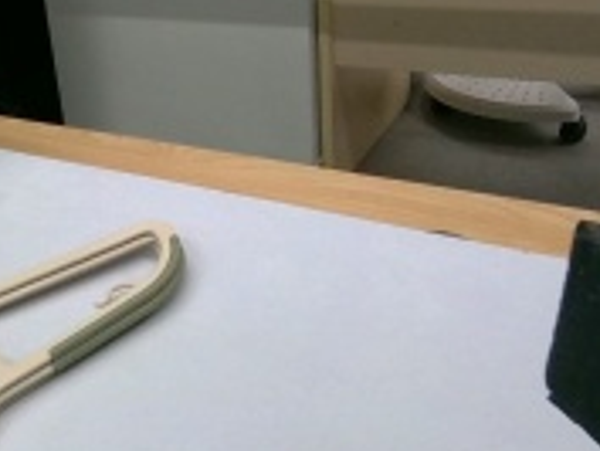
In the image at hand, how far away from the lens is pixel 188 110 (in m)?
1.773

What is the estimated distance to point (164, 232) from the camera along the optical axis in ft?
1.532

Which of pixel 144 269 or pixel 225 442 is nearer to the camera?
pixel 225 442

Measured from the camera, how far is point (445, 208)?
55.4cm

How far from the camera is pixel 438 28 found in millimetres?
1520

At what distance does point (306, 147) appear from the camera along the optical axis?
1.718 metres

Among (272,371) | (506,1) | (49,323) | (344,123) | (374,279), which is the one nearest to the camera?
(272,371)

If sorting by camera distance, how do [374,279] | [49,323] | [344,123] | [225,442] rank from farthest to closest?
[344,123] > [374,279] > [49,323] > [225,442]

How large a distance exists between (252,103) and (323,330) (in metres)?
1.349

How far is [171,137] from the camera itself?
1.830 meters

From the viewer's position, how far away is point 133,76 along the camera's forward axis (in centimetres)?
177.9

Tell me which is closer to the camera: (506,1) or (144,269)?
(144,269)

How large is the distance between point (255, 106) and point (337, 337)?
134.9 cm

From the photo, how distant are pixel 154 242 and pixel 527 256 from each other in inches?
8.67

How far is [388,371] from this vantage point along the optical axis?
0.381m

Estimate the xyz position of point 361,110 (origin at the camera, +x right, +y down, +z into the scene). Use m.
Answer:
(0.139, -0.279, 1.843)

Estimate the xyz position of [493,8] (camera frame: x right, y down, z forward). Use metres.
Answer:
(0.349, -0.405, 1.466)

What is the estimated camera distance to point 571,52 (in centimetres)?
145.5

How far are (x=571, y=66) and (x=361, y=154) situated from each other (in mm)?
566

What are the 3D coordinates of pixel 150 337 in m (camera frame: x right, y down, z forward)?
(-0.082, 0.062, 0.402)

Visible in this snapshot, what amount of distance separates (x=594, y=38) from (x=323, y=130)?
543 millimetres

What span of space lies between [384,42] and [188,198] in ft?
3.686

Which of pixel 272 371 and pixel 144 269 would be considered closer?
pixel 272 371
